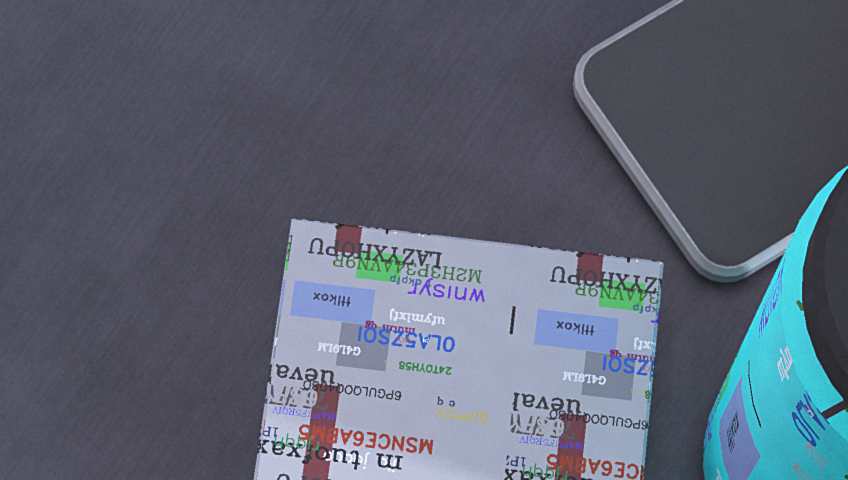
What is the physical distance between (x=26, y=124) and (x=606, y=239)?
0.480 ft

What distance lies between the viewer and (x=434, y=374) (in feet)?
1.852

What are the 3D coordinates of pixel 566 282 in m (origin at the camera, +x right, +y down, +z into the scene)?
(0.033, 0.010, 0.572)

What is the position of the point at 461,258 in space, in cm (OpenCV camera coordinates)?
(0.9, 0.4, 57.4)

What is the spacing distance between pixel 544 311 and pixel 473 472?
42 millimetres

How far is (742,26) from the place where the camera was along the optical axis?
0.613 m

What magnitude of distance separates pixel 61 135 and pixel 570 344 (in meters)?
0.140

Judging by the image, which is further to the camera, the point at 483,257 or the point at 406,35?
the point at 406,35

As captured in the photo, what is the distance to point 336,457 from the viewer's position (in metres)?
0.558

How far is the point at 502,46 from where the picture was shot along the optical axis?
62.0 centimetres

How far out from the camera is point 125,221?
60.4 centimetres

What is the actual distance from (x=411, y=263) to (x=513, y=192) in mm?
46

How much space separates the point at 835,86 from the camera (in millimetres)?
608

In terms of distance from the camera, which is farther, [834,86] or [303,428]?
[834,86]

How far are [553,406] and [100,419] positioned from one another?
110 mm

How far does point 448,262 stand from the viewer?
57.3cm

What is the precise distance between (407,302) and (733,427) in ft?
0.280

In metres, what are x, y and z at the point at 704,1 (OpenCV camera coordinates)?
(0.070, -0.059, 0.615)

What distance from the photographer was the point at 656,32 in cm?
61.2

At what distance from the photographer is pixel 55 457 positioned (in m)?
0.585
